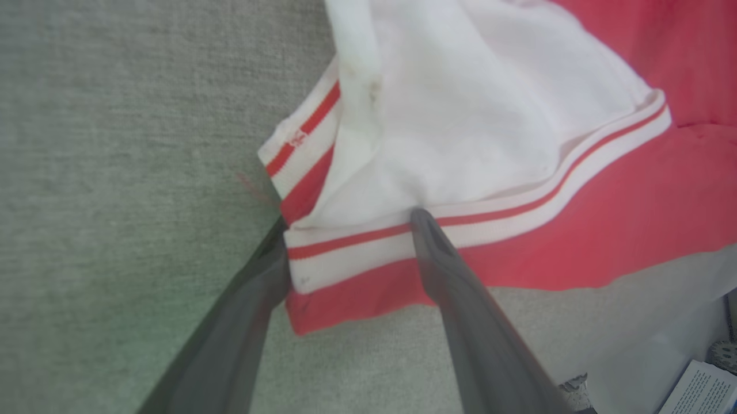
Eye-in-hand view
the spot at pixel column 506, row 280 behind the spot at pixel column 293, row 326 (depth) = 35 mm
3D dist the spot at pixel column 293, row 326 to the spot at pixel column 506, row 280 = 103 mm
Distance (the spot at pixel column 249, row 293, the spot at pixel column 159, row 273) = 36 mm
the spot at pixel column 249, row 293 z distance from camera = 69 mm
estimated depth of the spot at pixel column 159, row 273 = 83 mm
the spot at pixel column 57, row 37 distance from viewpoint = 65 mm
